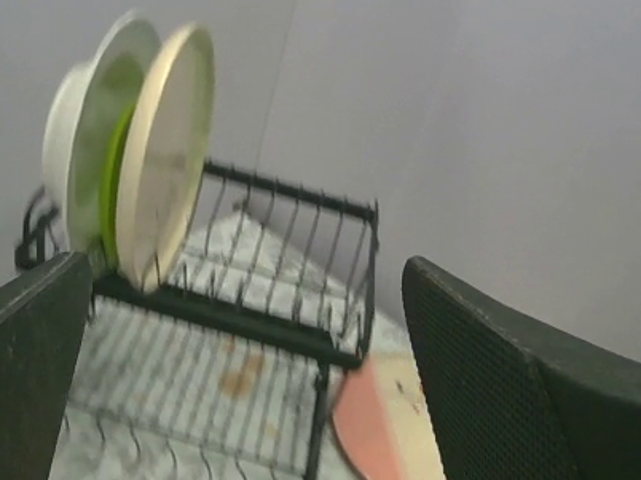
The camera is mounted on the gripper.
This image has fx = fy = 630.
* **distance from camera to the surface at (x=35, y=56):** 575 millimeters
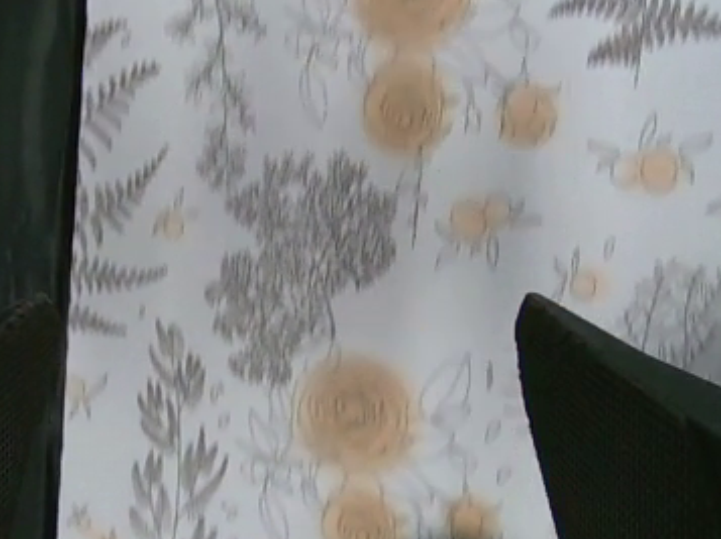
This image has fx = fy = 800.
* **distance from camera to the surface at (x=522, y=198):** 262 millimeters
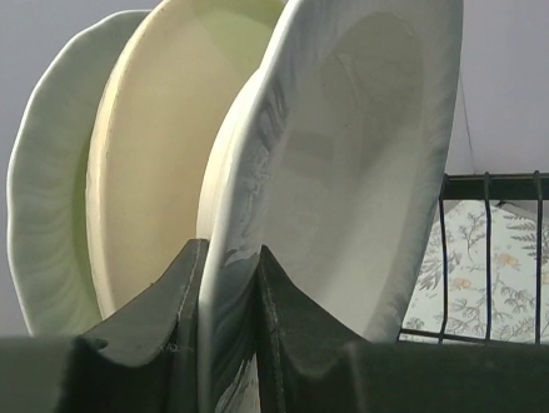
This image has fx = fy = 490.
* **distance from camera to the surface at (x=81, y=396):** 37 millimeters
